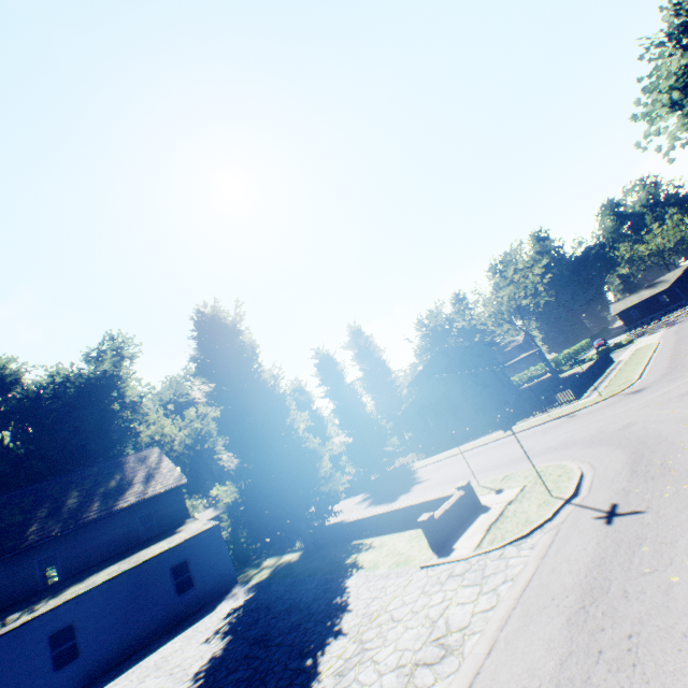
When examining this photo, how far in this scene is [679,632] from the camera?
14.1 ft

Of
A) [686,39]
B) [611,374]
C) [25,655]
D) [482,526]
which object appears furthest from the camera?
[611,374]

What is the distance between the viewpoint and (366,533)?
16.1m

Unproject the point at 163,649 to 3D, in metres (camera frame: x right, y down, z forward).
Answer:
(-7.41, 12.59, 14.16)

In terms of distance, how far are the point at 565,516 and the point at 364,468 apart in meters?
30.6

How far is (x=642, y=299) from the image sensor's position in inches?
2645

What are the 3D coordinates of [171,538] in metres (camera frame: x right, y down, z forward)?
(-10.31, 11.59, 20.55)

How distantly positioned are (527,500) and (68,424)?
37.6 meters

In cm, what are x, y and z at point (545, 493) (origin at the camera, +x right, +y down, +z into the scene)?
(604, 450, 1031)

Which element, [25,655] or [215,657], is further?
[25,655]

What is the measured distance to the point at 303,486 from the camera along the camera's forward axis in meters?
17.5

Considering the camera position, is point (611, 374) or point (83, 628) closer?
point (83, 628)

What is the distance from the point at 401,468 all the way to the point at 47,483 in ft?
93.2

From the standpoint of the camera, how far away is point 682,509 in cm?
663

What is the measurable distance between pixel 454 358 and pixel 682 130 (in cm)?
3117

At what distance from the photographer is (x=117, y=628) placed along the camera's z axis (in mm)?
16188

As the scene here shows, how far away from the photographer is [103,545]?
21.1 meters

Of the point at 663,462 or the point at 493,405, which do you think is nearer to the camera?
the point at 663,462

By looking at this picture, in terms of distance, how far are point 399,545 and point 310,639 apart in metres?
4.65

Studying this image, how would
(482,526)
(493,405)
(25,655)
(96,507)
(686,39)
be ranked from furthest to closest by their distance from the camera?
(493,405) → (96,507) → (686,39) → (25,655) → (482,526)

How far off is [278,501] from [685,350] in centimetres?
2640

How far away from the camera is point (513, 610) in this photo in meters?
6.15

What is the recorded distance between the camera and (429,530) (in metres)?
10.5
